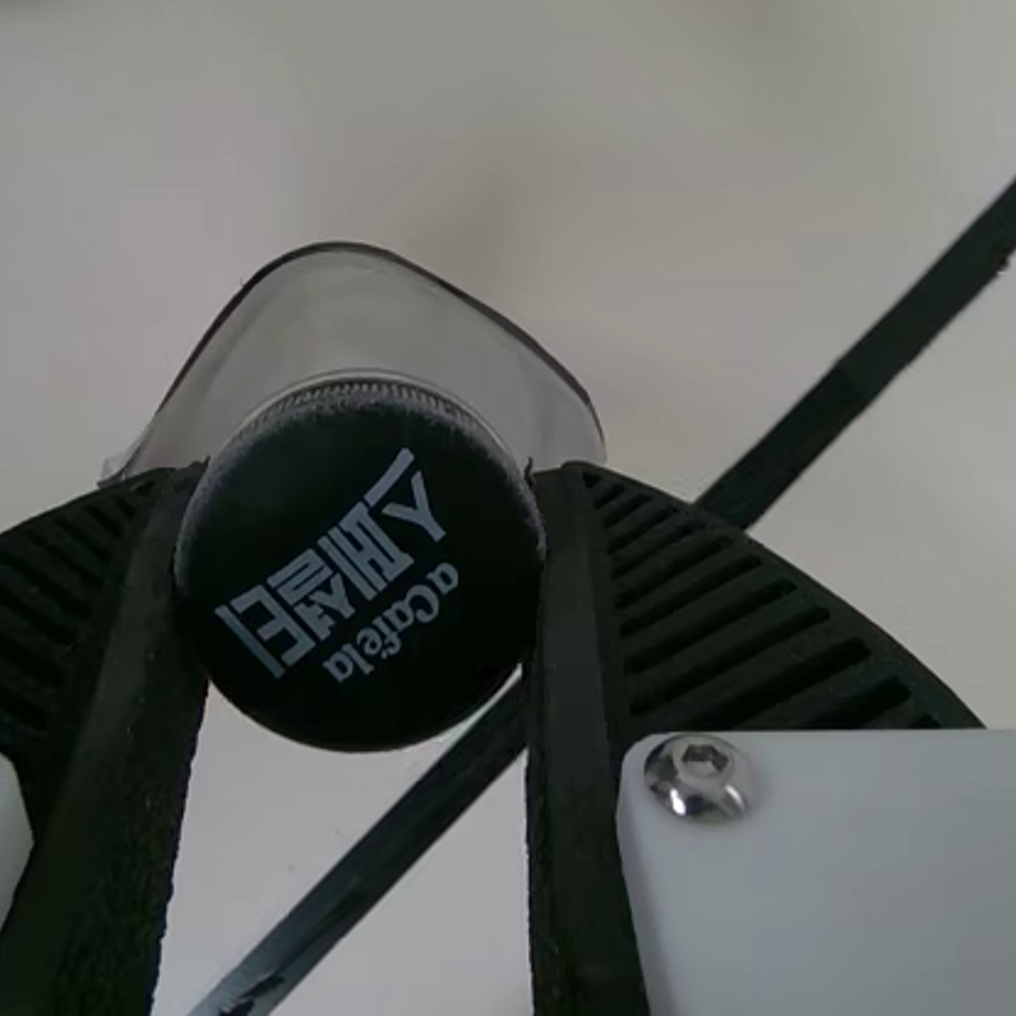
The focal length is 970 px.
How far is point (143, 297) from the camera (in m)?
0.293
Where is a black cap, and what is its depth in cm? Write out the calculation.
Location: (358, 549)
Endpoints: (359, 380), (359, 747)
Size in pixels = 747 - 380 = 367 px
True size ~ 3.9 cm
Depth = focal length * true size / size in pixels = 970 * 3.9 / 367 = 10.3 cm
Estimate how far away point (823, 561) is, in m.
0.320
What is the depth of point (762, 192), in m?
0.320
